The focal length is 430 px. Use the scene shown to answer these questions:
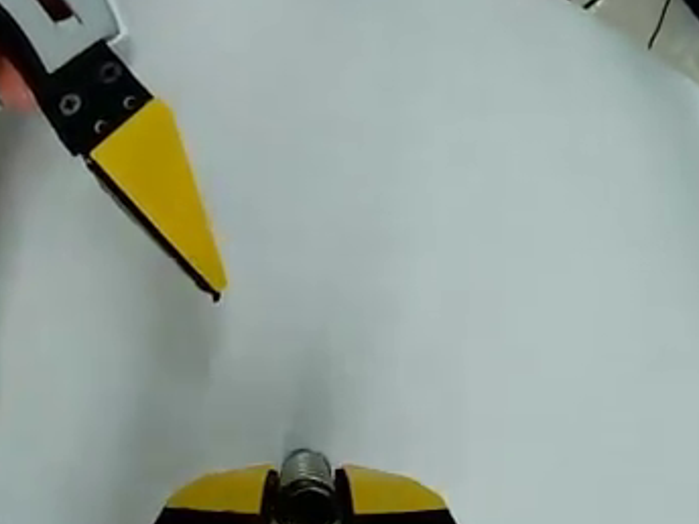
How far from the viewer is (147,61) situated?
0.601ft

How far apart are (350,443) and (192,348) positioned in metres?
0.066

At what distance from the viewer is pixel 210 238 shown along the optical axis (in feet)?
0.308

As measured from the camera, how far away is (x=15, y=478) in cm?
10.9

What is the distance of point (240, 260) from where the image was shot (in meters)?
0.157

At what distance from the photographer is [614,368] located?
177 mm

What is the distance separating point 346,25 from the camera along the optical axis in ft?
0.708

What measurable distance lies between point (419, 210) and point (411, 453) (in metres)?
0.098

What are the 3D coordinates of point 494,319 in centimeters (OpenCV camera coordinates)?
(6.1, 2.3, 17.1)

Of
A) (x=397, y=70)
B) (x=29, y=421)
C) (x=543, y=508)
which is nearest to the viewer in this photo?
(x=29, y=421)

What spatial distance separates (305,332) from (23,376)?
0.111 m

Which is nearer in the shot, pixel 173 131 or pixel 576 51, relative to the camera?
pixel 173 131

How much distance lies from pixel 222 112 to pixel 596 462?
0.765 ft

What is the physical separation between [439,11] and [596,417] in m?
0.246

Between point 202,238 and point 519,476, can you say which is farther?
point 519,476

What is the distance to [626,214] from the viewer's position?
213 millimetres

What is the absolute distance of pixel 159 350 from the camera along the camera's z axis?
5.49 inches

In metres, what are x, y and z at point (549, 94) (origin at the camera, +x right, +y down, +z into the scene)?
(0.126, -0.103, 0.232)

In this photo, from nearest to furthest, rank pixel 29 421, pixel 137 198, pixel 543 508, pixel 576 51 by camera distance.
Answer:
1. pixel 137 198
2. pixel 29 421
3. pixel 543 508
4. pixel 576 51

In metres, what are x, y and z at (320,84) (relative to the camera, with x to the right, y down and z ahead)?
(-0.012, -0.086, 0.195)

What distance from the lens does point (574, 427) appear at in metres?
0.162

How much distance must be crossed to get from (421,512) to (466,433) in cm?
8.0

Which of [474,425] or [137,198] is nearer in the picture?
[137,198]
